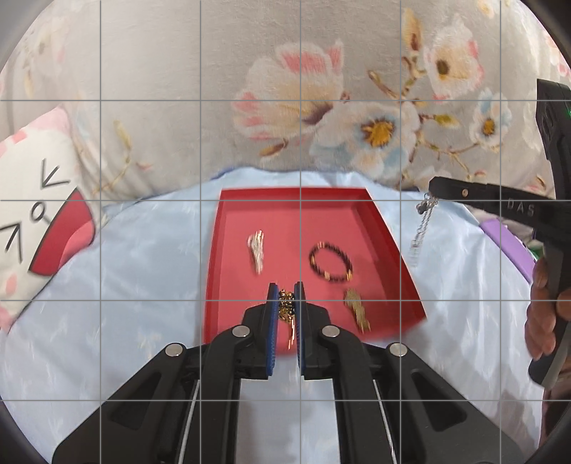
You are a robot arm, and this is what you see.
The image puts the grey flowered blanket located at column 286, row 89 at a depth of 11 in.
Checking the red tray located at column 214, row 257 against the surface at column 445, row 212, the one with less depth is the red tray located at column 214, row 257.
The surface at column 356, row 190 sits 14 in from the camera.
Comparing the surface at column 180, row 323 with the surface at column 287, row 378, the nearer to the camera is the surface at column 287, row 378.
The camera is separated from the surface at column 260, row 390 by 7 in.
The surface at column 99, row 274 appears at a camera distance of 10 in.
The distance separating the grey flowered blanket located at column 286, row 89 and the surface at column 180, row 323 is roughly 14 in.
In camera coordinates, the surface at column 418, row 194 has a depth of 17 in.
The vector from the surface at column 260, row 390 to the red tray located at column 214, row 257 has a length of 6 in.
